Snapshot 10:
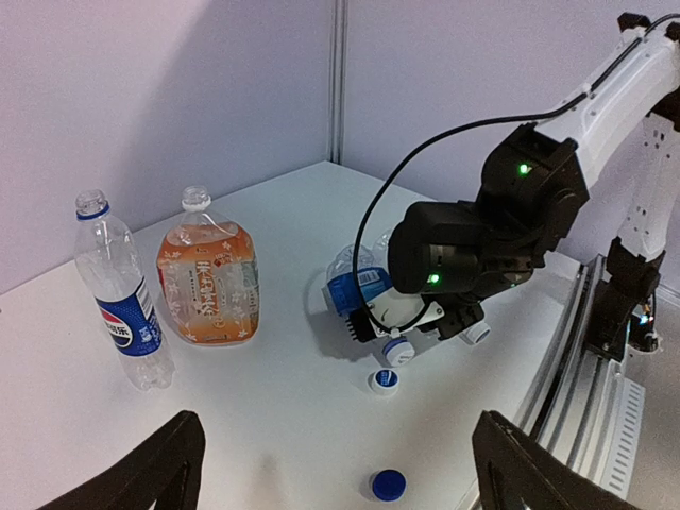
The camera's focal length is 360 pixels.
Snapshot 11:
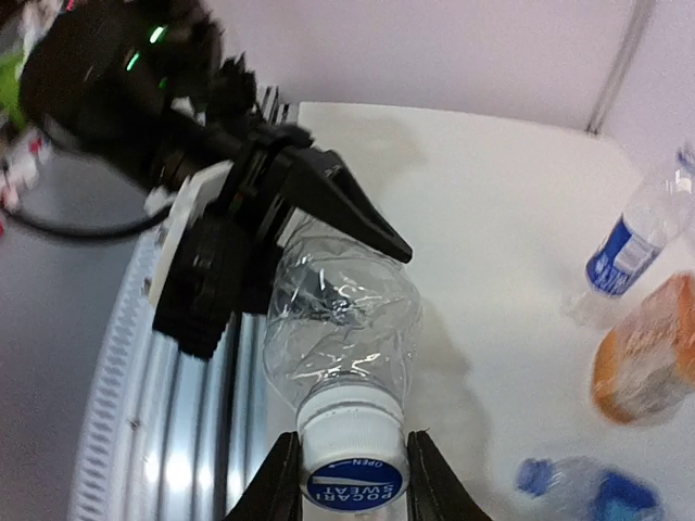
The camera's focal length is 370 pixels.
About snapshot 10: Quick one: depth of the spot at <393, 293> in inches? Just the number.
13.7
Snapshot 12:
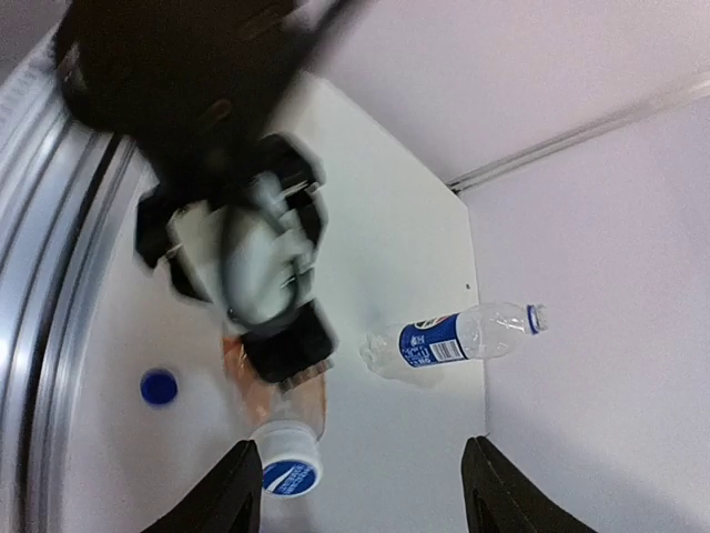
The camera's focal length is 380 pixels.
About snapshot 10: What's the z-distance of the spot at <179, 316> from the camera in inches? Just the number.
15.4
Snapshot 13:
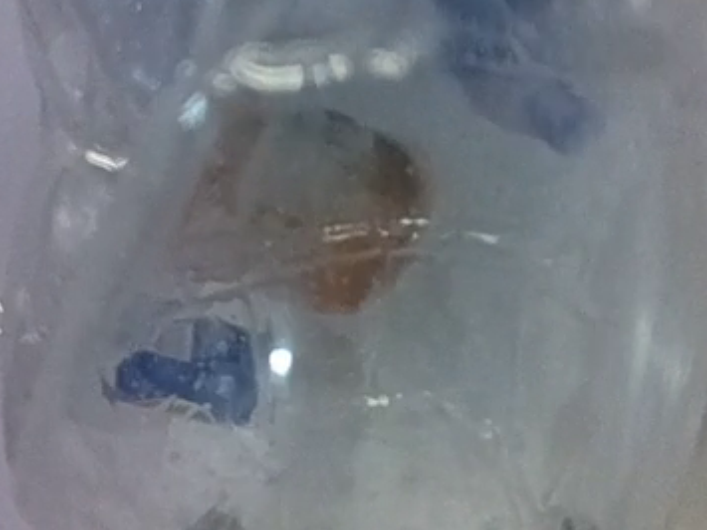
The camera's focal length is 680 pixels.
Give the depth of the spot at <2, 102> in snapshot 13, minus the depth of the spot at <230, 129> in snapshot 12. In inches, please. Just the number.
19.4
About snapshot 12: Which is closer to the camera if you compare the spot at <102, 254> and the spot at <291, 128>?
spot at <102, 254>
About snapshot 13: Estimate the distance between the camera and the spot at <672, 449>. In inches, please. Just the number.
7.3
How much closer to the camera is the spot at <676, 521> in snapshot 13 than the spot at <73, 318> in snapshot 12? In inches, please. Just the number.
2.3
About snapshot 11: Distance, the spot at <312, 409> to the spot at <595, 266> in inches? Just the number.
13.0
